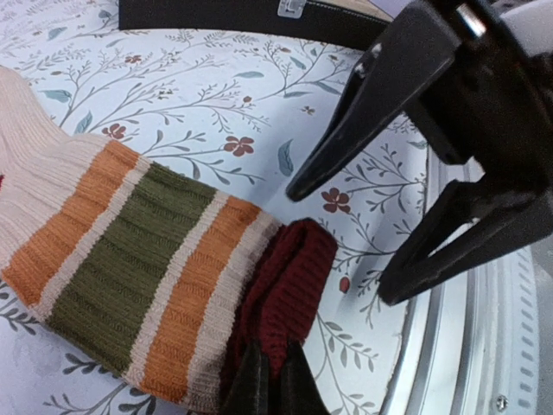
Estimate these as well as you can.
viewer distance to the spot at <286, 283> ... 0.094 m
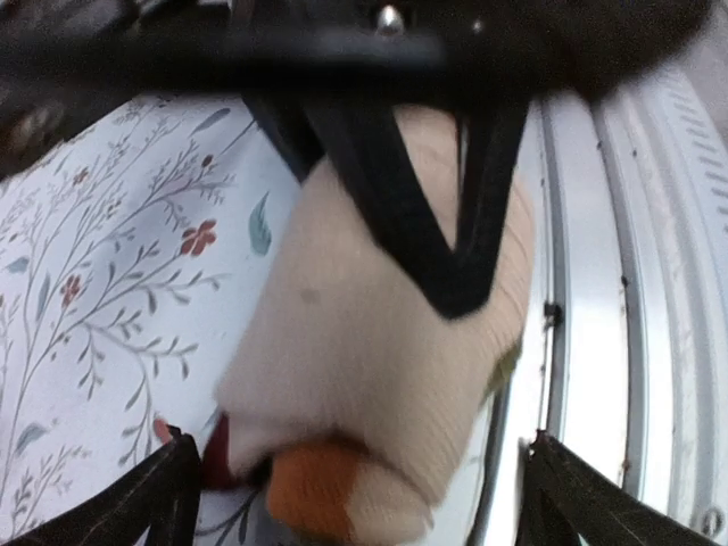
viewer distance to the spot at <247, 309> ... 0.131 m
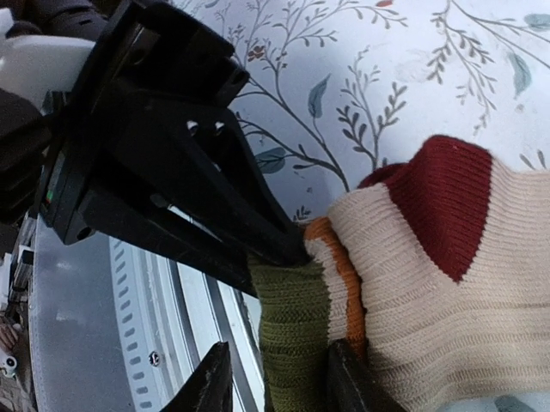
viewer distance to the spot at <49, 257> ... 0.363 m
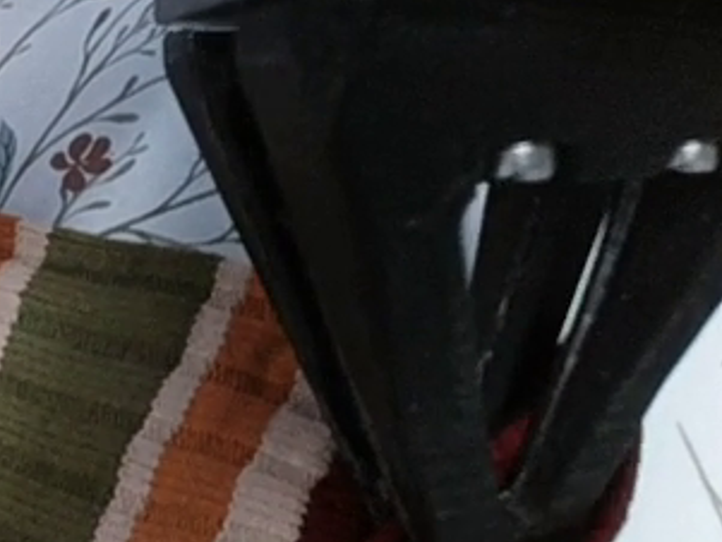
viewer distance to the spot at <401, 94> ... 0.063 m
